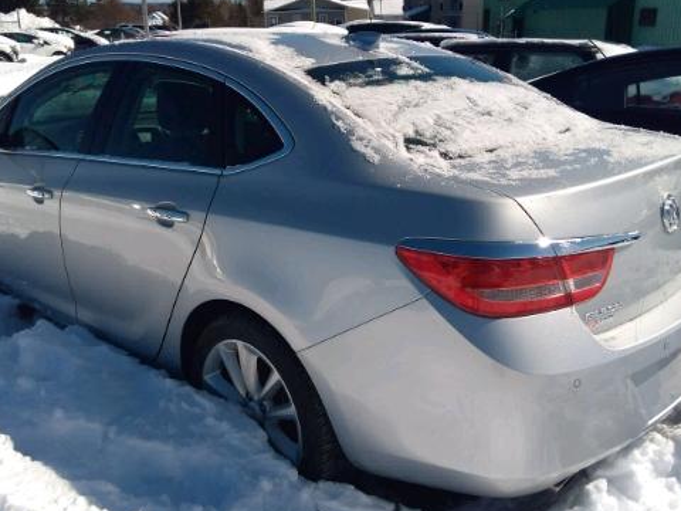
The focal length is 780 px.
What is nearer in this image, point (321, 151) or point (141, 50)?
point (321, 151)

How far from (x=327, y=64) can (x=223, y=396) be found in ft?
4.43

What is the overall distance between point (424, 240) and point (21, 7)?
78.2 metres

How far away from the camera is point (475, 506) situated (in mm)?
2757

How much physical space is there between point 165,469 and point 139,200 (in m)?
1.03

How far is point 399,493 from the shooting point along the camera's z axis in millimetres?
2829

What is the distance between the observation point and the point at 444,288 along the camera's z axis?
2.19m

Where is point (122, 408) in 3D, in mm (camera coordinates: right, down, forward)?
(-836, 585, 2989)

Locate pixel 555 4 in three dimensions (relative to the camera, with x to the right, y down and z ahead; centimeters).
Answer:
(986, -1149, 3548)

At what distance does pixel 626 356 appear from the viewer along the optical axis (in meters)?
2.35

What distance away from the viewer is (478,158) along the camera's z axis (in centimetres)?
259

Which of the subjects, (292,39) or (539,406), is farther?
(292,39)

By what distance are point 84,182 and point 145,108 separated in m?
0.42

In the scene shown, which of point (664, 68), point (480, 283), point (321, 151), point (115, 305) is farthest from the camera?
point (664, 68)

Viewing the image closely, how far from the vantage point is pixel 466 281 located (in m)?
2.17

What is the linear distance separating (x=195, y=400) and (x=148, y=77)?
54.6 inches

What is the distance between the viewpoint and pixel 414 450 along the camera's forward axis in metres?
2.36

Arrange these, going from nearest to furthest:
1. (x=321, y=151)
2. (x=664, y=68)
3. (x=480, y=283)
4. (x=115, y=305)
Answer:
1. (x=480, y=283)
2. (x=321, y=151)
3. (x=115, y=305)
4. (x=664, y=68)

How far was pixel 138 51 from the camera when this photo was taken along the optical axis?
11.1ft

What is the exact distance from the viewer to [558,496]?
269 centimetres

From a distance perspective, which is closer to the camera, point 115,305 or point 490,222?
point 490,222

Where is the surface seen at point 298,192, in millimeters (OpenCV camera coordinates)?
(-138, -208, 2552)

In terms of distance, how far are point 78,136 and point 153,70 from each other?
55 centimetres
